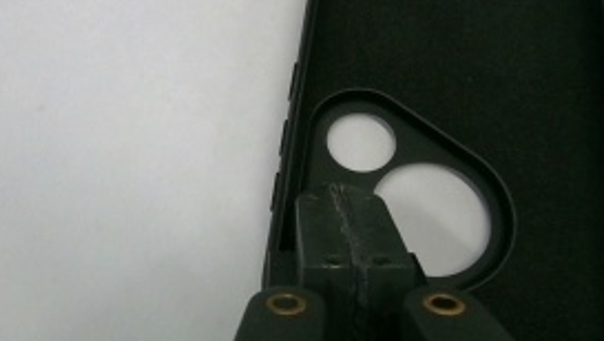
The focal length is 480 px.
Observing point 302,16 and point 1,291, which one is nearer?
point 1,291

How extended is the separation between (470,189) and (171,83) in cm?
8.2

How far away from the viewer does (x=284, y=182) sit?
0.117 metres

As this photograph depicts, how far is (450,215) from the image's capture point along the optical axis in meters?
0.115

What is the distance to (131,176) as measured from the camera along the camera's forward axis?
4.68 inches

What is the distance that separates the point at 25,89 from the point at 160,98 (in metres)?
0.037

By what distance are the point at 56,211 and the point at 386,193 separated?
8.0 centimetres

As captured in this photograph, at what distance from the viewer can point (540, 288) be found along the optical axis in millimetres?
99

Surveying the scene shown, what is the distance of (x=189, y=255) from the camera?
11.0 cm

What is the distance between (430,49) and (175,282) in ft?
0.296

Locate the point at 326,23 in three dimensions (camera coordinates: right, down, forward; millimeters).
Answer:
(7, -41, 138)

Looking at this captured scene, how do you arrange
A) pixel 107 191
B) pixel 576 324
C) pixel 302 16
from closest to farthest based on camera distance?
pixel 576 324
pixel 107 191
pixel 302 16

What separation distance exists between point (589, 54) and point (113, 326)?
140mm

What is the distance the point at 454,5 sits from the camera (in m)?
0.140

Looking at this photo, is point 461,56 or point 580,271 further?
point 461,56

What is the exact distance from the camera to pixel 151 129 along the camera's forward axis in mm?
124

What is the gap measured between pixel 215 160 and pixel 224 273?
0.029m

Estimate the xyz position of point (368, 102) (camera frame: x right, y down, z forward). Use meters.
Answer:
(0.017, -0.018, 0.127)

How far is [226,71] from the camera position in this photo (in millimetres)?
131

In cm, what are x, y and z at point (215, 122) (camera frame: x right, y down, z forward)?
(-2.2, -1.2, 12.5)

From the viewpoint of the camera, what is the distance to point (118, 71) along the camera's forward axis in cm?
13.1

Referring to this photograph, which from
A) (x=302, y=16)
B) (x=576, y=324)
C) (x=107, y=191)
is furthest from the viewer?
(x=302, y=16)
